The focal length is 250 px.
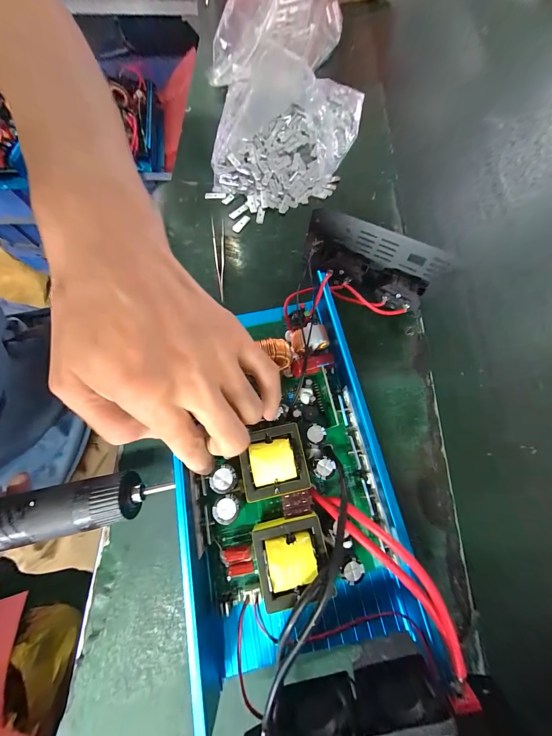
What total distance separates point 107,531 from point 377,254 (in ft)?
1.103

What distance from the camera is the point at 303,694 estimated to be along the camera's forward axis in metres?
0.140

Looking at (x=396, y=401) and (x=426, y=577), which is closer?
(x=426, y=577)

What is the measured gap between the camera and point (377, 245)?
23.6 centimetres

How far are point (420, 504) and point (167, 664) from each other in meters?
0.215

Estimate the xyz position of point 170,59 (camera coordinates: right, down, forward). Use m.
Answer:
(-0.256, -0.747, 0.617)

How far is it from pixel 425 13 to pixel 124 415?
0.887 meters

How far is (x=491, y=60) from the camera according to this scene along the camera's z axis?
0.634 metres

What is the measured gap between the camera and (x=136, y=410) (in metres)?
0.122

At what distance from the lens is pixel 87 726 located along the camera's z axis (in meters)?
0.167

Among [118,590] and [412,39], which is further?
[412,39]

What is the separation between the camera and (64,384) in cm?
12.1

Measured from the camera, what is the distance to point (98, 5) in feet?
1.702

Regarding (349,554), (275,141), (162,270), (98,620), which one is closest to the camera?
(162,270)

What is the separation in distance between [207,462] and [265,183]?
0.315 m

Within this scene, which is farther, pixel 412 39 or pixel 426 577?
pixel 412 39

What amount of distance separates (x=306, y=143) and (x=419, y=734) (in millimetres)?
505

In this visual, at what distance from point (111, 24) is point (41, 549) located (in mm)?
1052

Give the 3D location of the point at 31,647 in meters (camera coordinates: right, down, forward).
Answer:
(-0.604, 0.691, 0.629)

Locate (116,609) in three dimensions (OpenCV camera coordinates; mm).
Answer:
(-117, 178, 188)

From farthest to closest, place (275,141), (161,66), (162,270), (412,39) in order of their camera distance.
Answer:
(161,66)
(412,39)
(275,141)
(162,270)

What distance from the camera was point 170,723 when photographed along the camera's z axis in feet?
0.550

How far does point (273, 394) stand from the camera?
16.6 centimetres
